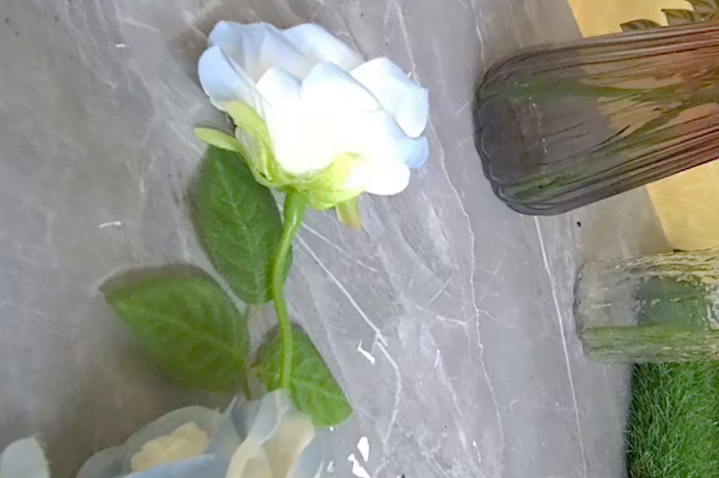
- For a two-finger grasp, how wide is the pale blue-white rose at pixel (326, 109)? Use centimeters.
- It's about 5.4cm across.
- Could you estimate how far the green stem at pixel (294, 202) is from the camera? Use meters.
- It's about 0.245m away.
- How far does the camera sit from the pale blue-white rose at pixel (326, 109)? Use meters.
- Somewhere near 0.217m.
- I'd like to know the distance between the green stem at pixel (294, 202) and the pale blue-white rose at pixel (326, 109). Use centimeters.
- approx 4.2cm
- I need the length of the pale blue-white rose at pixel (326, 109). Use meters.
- That's around 0.086m.
